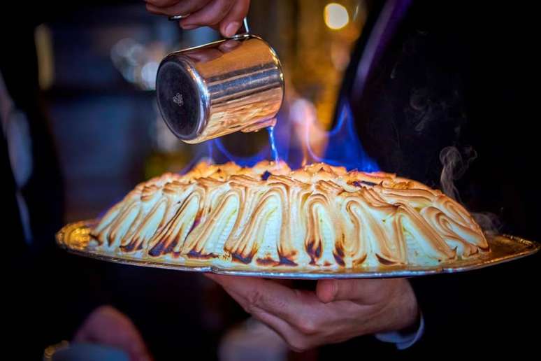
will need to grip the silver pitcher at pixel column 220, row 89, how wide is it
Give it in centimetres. Roughly 7.4 cm.
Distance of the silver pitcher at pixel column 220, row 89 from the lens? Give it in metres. Roughly 0.685 m.
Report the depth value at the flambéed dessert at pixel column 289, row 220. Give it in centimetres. Roughly 67.8 cm.
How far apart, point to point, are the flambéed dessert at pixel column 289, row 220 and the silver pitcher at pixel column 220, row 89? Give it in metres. Roughly 0.118 m.
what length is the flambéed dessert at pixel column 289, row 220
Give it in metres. Roughly 0.300 m.
